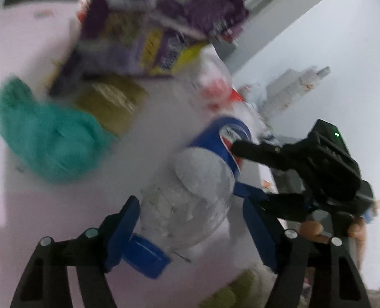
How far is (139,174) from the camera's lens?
161mm

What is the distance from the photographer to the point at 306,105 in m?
1.369

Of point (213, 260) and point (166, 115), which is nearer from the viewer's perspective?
point (213, 260)

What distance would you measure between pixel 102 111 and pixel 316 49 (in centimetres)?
197.5

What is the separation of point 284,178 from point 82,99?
1313mm

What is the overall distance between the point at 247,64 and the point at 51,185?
1.537m

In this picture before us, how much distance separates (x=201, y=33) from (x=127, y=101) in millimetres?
134

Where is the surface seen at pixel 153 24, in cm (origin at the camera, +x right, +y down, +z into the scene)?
(-3.7, -13.6, 14.2)

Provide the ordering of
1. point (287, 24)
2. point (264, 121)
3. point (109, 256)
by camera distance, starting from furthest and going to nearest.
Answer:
point (264, 121) > point (287, 24) > point (109, 256)

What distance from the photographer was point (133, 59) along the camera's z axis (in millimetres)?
174

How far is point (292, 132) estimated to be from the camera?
1518 millimetres

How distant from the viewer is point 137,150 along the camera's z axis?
0.566 ft

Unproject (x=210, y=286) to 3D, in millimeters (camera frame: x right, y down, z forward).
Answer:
(22, 138, 142)

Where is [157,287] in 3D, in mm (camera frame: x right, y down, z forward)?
(-28, 116, 116)

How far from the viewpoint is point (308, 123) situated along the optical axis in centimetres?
138.1

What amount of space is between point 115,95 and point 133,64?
58 mm

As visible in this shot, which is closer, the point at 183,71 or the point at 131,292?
the point at 131,292

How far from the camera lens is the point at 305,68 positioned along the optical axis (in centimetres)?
139.9

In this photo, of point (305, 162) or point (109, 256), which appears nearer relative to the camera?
point (109, 256)

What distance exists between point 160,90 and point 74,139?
16.8 centimetres

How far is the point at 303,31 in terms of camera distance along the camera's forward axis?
3.117 feet

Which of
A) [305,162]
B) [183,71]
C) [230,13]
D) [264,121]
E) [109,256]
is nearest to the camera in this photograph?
[109,256]

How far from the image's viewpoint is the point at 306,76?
123.0cm
